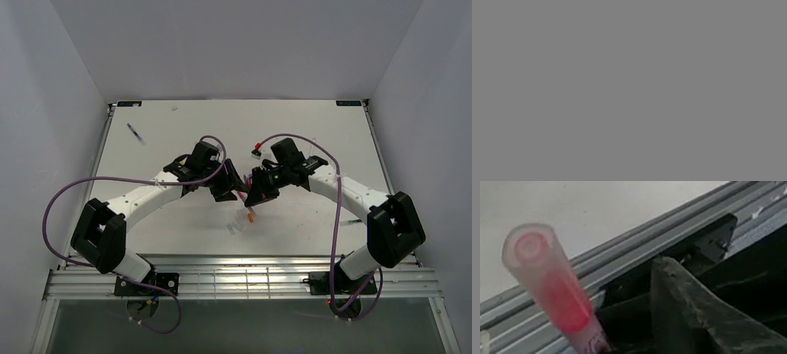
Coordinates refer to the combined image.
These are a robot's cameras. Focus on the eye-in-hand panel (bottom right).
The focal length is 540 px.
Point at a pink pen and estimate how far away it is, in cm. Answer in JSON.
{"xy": [553, 288], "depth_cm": 13.1}
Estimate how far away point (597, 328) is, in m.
0.158
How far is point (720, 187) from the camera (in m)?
0.539
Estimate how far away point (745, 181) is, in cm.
58.8
